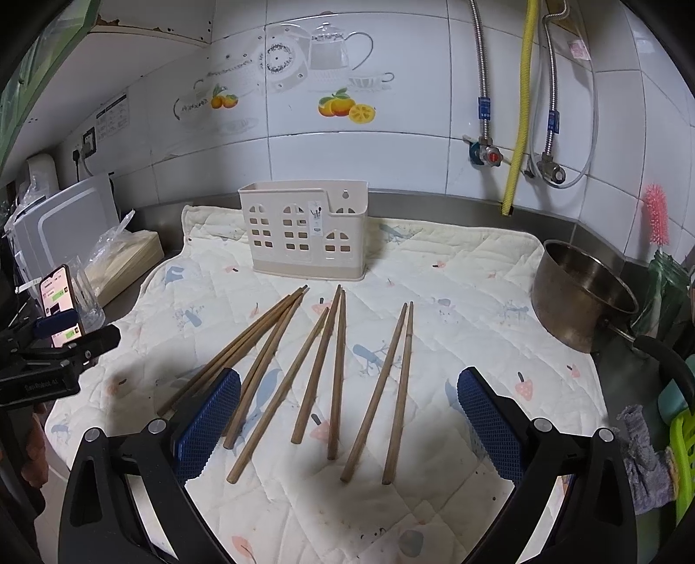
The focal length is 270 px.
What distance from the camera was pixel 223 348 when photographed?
0.294 meters

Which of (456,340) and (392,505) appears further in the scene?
(456,340)

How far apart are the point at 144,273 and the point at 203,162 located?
277 mm

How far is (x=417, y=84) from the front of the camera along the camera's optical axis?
337 mm

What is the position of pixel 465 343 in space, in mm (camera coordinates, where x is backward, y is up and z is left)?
(-292, -58, -141)

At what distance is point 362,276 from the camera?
41.5cm

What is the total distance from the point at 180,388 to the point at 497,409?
0.290m

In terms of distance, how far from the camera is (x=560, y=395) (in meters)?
0.210

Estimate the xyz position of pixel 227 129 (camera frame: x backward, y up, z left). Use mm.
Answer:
(-417, 329, 235)

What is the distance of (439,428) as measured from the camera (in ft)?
0.675

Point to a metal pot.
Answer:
(582, 295)

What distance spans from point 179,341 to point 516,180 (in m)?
0.606

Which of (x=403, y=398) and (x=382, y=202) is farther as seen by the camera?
(x=382, y=202)

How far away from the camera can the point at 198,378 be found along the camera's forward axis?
250mm

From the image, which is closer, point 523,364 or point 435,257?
point 523,364

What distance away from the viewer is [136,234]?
480 millimetres

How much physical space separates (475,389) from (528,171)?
1.608 feet

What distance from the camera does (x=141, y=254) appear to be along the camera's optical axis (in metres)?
0.458
